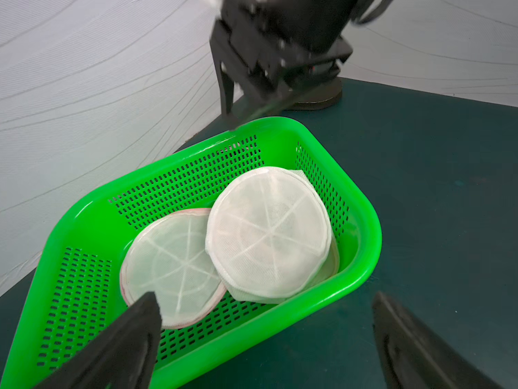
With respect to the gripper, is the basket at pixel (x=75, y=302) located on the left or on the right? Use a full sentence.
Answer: With the gripper as reference, the basket at pixel (x=75, y=302) sits to the left.
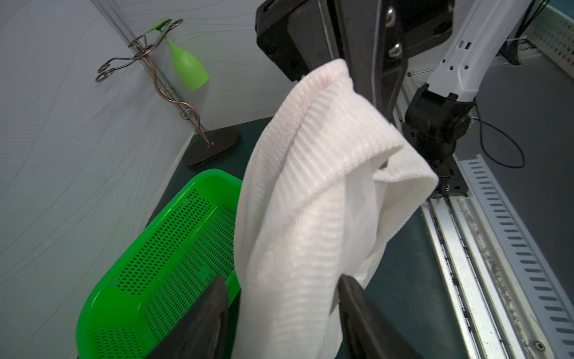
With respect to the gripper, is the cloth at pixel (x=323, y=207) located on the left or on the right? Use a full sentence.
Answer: With the gripper as reference, the cloth at pixel (x=323, y=207) sits to the right.
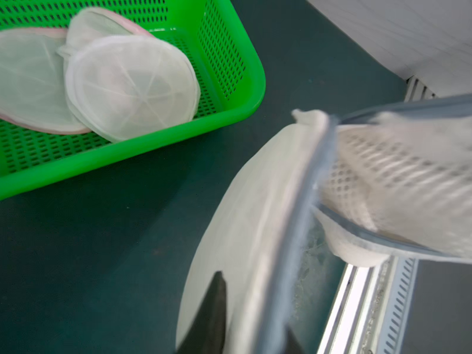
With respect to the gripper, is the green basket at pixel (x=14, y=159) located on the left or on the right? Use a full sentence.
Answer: With the gripper as reference, the green basket at pixel (x=14, y=159) sits to the left.
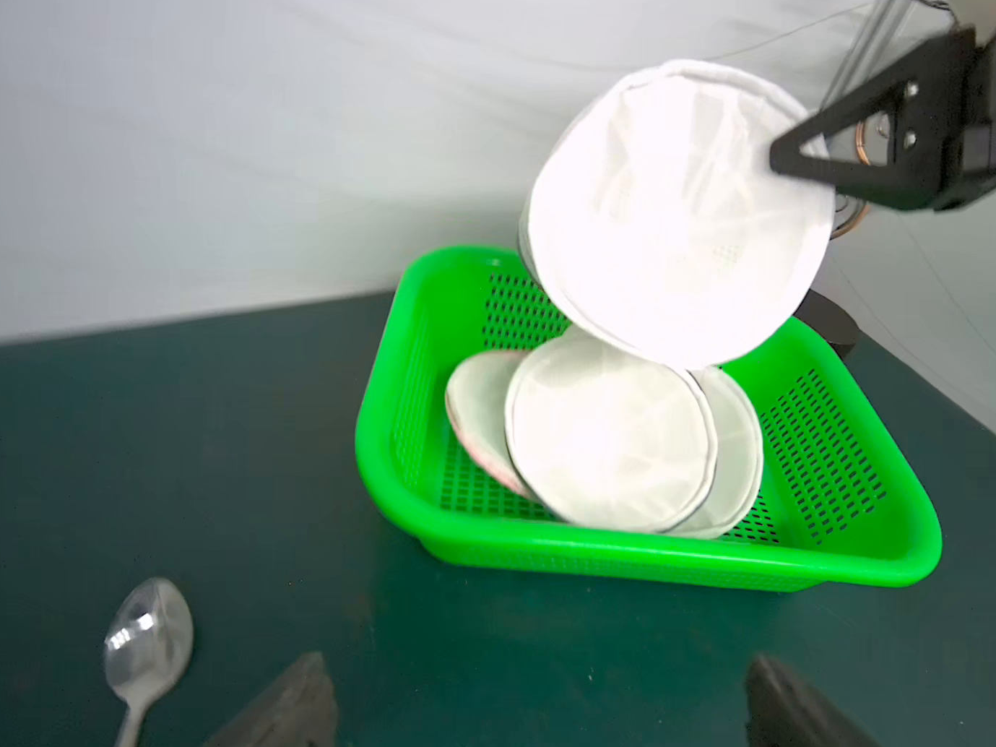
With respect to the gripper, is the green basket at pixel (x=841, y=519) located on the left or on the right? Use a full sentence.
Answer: With the gripper as reference, the green basket at pixel (x=841, y=519) sits to the right.
